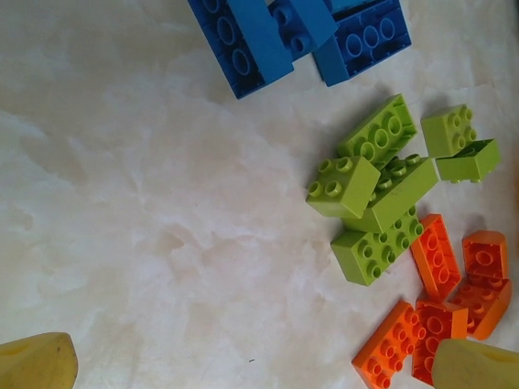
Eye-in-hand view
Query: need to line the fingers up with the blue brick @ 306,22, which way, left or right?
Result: Right
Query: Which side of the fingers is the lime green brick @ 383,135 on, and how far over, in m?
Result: Right 0.09 m
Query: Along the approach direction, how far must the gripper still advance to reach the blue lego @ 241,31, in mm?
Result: ~126 mm
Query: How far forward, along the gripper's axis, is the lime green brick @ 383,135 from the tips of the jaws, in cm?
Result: ~17 cm
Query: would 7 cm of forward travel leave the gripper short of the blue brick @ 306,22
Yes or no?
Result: Yes
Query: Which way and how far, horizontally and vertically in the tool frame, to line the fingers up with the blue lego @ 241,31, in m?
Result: Left 0.01 m; up 0.08 m
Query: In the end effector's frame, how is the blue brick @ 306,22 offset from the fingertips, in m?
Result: Right 0.03 m; up 0.08 m; forward 0.14 m
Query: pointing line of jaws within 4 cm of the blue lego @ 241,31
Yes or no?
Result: No
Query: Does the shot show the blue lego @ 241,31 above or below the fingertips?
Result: Above
